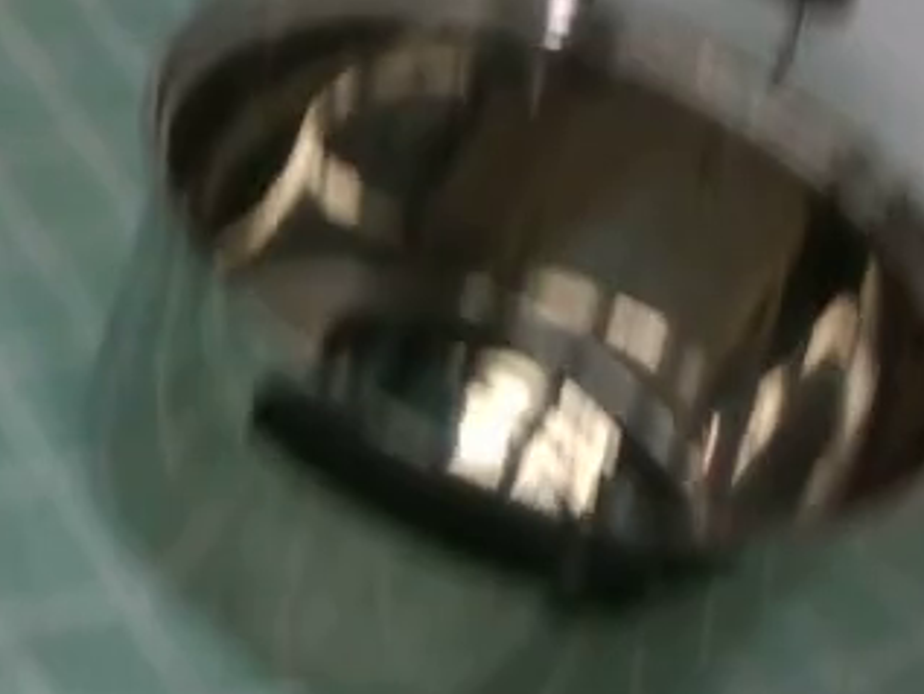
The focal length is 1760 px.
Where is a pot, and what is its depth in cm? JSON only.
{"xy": [529, 316], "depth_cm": 57.1}
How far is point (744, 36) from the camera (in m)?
0.613
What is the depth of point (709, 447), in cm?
54.2
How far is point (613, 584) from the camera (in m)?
0.400
